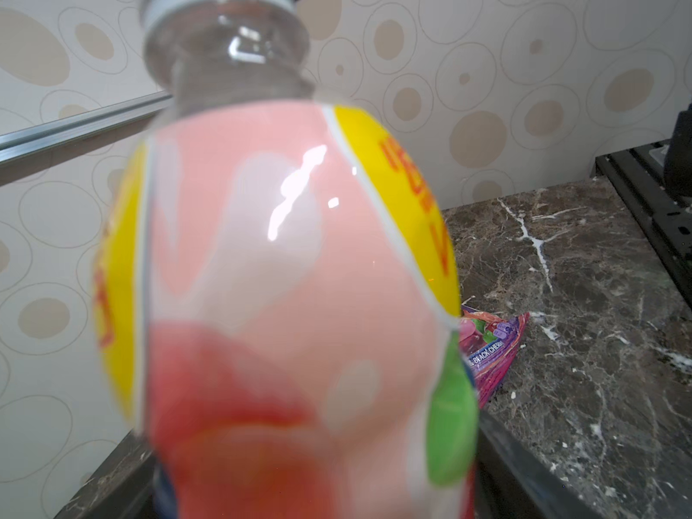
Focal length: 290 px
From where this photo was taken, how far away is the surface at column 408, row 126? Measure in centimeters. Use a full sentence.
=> In camera coordinates, the surface at column 408, row 126 has a depth of 62.6 centimeters.
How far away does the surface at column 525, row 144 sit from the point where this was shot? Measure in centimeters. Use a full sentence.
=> In camera coordinates, the surface at column 525, row 144 has a depth of 56.9 centimeters.
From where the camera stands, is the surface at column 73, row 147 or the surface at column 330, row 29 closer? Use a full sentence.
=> In this photo, of the surface at column 73, row 147 and the surface at column 330, row 29, the one closer to the camera is the surface at column 73, row 147.
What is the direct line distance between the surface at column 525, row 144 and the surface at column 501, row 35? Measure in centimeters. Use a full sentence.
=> The surface at column 525, row 144 and the surface at column 501, row 35 are 18.3 centimeters apart.
